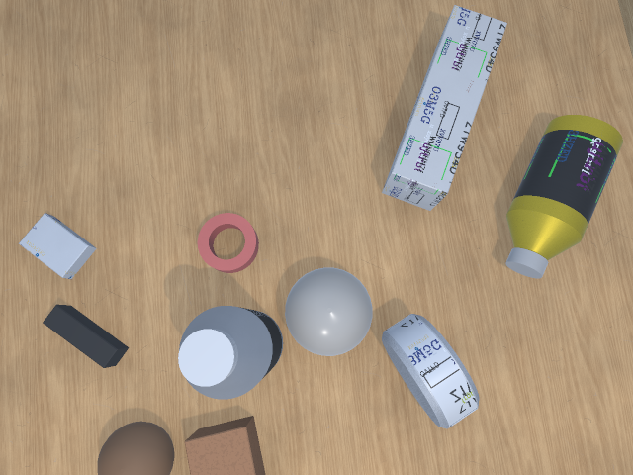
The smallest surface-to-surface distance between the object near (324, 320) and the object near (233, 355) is 9 millimetres.
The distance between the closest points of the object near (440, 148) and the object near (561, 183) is 59 millimetres.
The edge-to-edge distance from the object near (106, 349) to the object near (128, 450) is 49 millimetres.
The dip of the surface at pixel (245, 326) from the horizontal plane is 64°.
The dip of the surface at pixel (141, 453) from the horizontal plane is 35°.
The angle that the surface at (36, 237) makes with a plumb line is 90°.
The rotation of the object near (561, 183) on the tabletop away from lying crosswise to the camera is 62°.
